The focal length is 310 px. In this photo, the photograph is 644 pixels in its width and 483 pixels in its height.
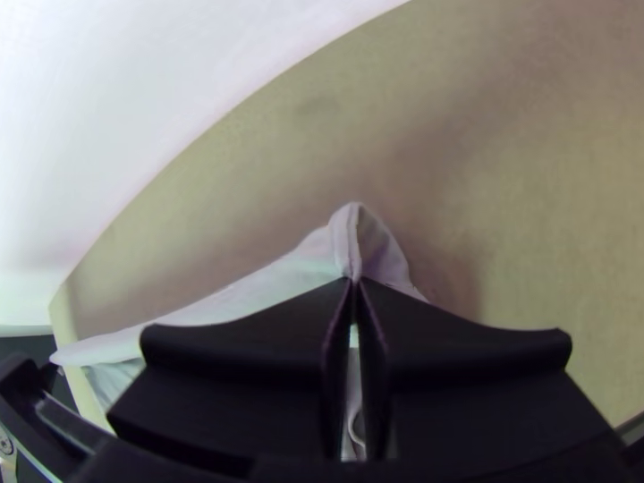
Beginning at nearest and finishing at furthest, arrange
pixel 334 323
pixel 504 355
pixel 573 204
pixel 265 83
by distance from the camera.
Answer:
pixel 504 355, pixel 334 323, pixel 573 204, pixel 265 83

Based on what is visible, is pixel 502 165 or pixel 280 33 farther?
pixel 280 33

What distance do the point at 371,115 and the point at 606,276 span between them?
0.525 feet

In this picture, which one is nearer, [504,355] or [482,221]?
[504,355]

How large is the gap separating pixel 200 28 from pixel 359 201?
0.154 metres

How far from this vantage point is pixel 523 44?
4.68 inches

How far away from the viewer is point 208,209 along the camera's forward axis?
0.731 ft

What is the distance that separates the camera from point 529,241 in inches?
4.97

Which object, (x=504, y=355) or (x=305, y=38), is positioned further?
(x=305, y=38)

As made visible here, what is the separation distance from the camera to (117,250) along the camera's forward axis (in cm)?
30.2

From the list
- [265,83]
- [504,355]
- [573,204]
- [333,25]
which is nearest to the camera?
[504,355]

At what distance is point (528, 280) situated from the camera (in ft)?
0.416

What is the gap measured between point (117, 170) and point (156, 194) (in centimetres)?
5.3

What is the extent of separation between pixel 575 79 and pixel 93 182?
0.405 meters

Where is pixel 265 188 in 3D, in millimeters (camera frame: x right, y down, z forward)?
(-37, -34, 197)

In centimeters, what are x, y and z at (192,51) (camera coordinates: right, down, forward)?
(-9.3, -12.6, 16.8)

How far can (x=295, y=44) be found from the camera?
18.3 centimetres

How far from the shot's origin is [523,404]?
0.033 metres

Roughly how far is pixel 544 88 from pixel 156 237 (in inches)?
12.45

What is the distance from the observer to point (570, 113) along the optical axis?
0.111 m

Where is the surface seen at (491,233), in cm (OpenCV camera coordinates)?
(8.3, -0.2, 13.5)

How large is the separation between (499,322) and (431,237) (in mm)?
58

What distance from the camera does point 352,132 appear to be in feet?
0.553
